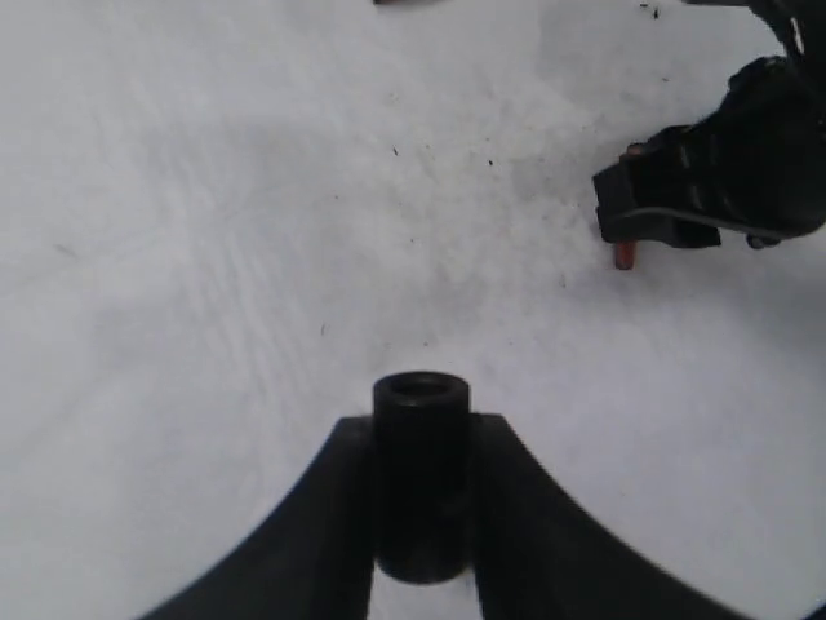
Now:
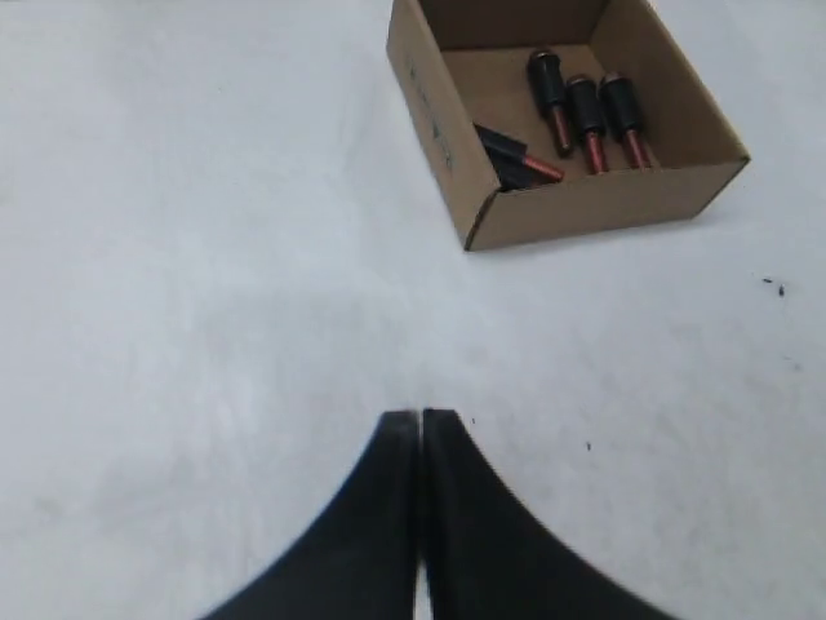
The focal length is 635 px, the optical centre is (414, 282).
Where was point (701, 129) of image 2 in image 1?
out of view
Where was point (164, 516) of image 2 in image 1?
[147, 254]
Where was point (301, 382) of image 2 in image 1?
[237, 143]
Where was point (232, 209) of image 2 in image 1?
out of view
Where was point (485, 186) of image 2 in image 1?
out of view
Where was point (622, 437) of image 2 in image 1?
[509, 160]
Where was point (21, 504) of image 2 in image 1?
[30, 257]
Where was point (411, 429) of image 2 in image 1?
on the gripper
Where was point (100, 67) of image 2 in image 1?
out of view
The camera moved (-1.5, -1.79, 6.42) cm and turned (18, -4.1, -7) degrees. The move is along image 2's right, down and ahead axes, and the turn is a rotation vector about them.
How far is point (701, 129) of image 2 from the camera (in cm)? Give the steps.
In image 1: out of view, so can't triangulate
Estimated depth ≈ 35.8 cm
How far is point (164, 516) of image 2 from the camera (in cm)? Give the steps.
In image 1: (147, 254)
Lens distortion: small
Corrected for the turn = (147, 254) rotated by (-18, 4.1, 7) degrees = (186, 425)
Disparity in y = 425 - 516 = -91 px
Pixels from centre = 425 - 282 = 143 px
Depth = (focal length * move down - pixels from centre * move ahead) / disparity = (635 * (-1.79) - 143 * 6.42) / (-91) = (-1136.65 - 918.06) / (-91) = -2054.71 / (-91) = 22.6 cm
